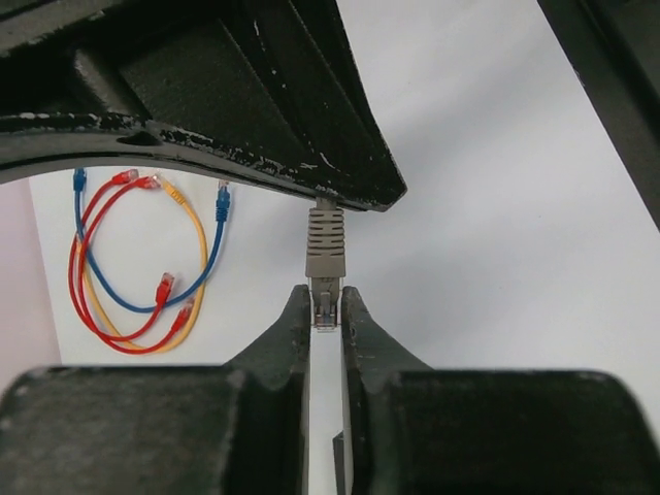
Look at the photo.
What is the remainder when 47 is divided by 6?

The remainder is 5.

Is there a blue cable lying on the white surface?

Yes, a blue cable is lying on the white surface.

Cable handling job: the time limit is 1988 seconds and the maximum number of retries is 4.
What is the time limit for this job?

1988 seconds

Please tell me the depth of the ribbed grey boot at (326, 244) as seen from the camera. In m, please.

0.120 m

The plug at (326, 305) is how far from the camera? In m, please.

0.123 m

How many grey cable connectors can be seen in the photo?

There is one grey cable connector.

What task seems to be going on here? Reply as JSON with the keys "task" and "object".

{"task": "handling a network cable with a gripper", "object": "grey network cable connector"}

